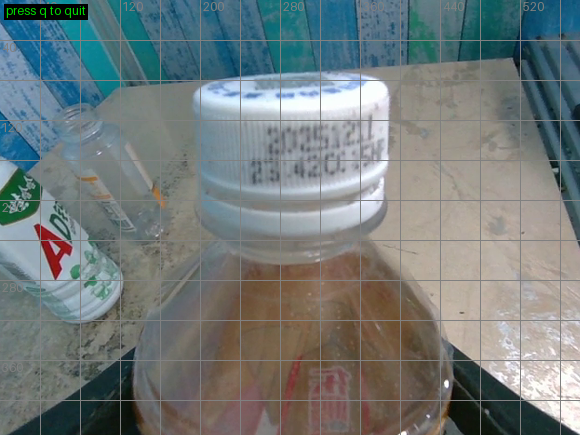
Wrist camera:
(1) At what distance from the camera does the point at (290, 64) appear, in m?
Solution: 0.677 m
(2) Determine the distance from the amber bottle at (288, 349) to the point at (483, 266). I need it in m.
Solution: 0.293 m
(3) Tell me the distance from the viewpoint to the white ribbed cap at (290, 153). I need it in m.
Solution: 0.043 m
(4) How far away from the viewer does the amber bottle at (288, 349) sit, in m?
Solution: 0.058 m
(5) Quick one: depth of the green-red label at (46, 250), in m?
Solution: 0.277 m
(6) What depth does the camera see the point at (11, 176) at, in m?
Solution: 0.253 m
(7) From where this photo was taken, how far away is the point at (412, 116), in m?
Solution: 0.468 m
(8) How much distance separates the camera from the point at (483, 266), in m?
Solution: 0.301 m
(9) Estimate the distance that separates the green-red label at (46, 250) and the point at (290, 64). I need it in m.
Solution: 0.540 m
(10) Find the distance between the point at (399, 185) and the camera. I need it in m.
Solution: 0.386 m
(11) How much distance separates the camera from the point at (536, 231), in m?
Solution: 0.314 m
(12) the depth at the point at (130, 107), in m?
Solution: 0.656 m
